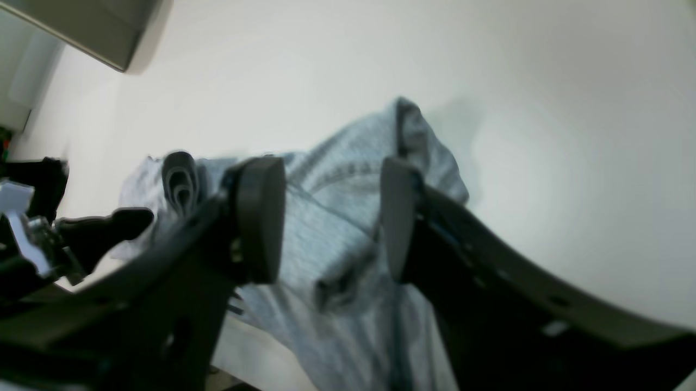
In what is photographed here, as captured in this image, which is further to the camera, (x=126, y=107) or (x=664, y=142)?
(x=126, y=107)

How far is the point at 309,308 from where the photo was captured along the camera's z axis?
25.8 cm

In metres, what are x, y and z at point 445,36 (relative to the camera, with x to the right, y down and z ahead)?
(0.088, -0.146, 0.271)

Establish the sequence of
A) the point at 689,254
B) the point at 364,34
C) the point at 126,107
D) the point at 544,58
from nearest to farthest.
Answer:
the point at 689,254 → the point at 544,58 → the point at 364,34 → the point at 126,107

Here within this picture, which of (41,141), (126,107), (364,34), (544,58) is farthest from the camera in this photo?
(41,141)

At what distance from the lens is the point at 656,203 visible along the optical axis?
6.72 inches

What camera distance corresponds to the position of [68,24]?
529mm

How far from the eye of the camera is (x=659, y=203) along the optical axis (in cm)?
17.0

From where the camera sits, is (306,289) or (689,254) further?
(306,289)

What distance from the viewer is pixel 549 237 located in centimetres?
19.3

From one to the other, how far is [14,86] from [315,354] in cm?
138.2

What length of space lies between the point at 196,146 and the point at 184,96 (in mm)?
116

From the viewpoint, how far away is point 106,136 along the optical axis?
595 mm

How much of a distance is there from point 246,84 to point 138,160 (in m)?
0.256

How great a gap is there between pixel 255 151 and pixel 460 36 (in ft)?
0.810

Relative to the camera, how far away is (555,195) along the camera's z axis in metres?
0.197

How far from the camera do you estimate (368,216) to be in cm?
25.2

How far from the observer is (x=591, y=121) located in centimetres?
19.8

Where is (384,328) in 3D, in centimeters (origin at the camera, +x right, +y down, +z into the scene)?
(2.8, 10.2, 23.0)

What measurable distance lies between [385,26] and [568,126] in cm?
20.0

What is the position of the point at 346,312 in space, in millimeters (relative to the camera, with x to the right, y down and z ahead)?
(-2, 97, 247)

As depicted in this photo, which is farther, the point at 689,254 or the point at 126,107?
the point at 126,107

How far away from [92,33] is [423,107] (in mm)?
676
